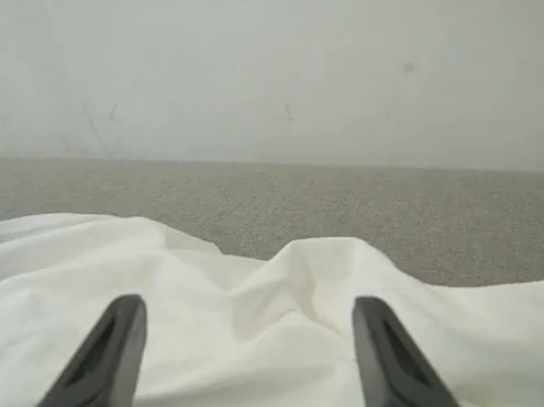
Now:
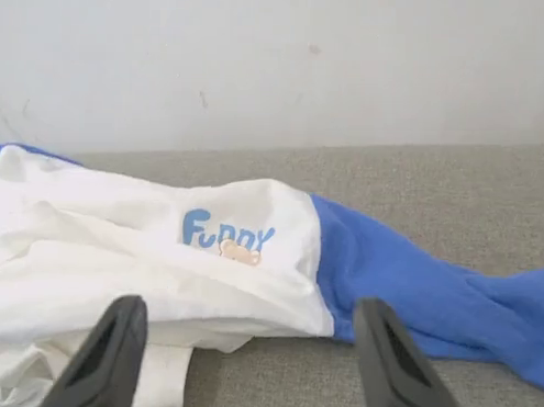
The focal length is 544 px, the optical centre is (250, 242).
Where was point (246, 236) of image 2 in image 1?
moved
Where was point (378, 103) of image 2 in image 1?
[472, 125]
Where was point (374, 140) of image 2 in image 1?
[464, 164]
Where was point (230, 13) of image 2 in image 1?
[324, 27]
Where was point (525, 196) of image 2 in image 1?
out of view
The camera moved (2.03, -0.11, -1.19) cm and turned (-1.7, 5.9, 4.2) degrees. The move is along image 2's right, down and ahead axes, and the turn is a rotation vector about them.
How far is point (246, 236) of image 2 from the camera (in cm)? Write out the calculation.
Match in image 1: it moved, so can't triangulate
Depth by eye ≈ 28.4 cm
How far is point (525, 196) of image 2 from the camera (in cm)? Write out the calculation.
Match in image 1: out of view, so can't triangulate
Depth by eye ≈ 35.0 cm
